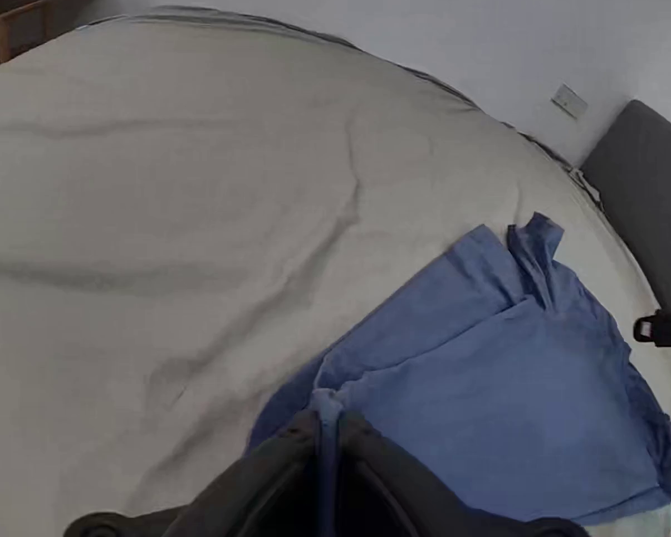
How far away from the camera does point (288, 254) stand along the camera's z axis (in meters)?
0.276

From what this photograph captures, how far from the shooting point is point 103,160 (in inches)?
10.61

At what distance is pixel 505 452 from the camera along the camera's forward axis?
0.221 m

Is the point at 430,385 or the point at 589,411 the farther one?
the point at 589,411

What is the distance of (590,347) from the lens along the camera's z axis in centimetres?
35.5

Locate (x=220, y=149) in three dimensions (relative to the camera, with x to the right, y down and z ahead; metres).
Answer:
(-0.134, -0.140, 0.340)

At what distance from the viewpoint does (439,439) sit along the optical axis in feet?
0.696

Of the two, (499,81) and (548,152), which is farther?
(548,152)

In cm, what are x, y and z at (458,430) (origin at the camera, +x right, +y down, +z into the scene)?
(10.0, 13.0, 22.2)

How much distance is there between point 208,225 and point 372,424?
0.212 m

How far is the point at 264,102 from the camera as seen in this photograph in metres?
0.456

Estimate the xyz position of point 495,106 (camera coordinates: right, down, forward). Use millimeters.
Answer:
(670, -684, 1113)

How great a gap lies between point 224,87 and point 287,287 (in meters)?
0.403

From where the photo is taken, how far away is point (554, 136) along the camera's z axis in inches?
45.15

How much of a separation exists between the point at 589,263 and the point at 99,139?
0.888 metres

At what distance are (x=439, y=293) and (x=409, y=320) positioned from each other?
56mm

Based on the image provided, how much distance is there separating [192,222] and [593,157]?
5.396ft

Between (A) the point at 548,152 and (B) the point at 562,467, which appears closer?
(B) the point at 562,467

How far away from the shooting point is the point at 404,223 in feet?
1.204

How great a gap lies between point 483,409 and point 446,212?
0.891 feet

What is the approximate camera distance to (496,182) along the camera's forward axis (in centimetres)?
58.3

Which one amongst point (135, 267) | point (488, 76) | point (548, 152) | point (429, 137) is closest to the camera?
point (135, 267)

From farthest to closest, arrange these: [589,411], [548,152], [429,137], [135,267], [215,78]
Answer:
[548,152] → [429,137] → [215,78] → [589,411] → [135,267]
